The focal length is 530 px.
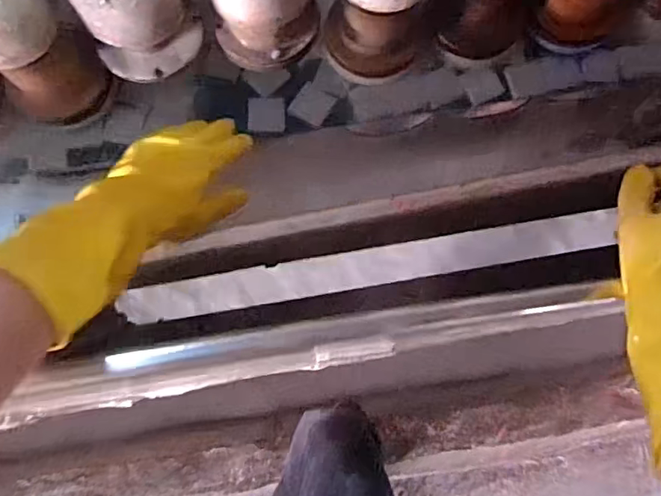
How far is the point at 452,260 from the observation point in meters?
1.341

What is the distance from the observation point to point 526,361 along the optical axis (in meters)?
1.106

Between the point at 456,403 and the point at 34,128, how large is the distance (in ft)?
3.015

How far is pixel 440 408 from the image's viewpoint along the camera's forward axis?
1113 millimetres

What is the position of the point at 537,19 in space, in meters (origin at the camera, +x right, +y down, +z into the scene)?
(0.261, -0.288, 0.664)

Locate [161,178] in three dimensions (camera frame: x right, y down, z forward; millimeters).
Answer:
(-149, -61, 466)

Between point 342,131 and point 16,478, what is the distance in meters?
0.859

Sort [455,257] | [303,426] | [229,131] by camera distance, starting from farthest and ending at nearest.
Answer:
[455,257] > [303,426] > [229,131]

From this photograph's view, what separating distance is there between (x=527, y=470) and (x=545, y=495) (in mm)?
63

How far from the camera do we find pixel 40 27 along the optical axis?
1.697 ft

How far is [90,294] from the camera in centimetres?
40.2

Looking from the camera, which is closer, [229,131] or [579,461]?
[229,131]

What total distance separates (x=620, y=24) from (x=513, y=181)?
0.323 meters

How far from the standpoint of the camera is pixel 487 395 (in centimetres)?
111.6

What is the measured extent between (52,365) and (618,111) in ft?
2.787

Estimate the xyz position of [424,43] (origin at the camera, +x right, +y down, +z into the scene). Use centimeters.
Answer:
(11.8, -25.6, 66.2)

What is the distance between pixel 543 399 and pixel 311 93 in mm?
817

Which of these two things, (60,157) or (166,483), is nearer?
(60,157)

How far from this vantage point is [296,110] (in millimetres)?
682

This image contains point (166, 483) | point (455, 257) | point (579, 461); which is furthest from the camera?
point (455, 257)

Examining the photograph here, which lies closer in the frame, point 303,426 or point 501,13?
point 501,13

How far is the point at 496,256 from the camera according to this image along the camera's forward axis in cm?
131.5

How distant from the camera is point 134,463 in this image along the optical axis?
1026 mm
